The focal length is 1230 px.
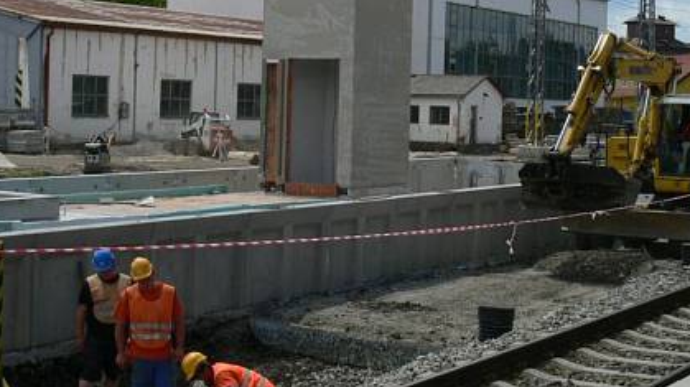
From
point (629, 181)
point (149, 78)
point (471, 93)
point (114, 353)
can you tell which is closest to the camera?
point (114, 353)

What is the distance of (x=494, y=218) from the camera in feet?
76.1

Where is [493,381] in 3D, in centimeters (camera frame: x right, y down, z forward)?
(129, 163, 1062)

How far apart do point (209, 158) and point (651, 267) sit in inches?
1121

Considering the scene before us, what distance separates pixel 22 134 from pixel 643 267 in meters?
29.4

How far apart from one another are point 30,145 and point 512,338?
114 feet

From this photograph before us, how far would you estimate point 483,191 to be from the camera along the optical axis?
74.5 ft

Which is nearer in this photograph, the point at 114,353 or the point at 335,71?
the point at 114,353

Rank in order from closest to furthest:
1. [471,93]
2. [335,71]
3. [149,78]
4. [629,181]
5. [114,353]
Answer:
[114,353], [629,181], [335,71], [149,78], [471,93]

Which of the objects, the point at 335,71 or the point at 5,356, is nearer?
the point at 5,356

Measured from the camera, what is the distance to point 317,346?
14.7 meters

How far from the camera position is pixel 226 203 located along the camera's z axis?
22.7 metres

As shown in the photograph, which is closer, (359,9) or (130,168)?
(359,9)

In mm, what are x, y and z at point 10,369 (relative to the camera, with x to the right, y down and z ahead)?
(-3388, 1786, 12557)

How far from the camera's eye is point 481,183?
1353 inches

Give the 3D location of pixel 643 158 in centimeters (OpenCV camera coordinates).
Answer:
(547, -63, 2237)

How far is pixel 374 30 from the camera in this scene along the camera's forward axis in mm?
24236

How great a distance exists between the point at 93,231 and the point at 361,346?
11.1 feet

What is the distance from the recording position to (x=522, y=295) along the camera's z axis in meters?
18.7

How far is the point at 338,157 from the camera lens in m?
24.1

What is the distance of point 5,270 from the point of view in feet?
41.1

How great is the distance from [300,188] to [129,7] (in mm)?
37718

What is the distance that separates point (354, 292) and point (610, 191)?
5.69 m
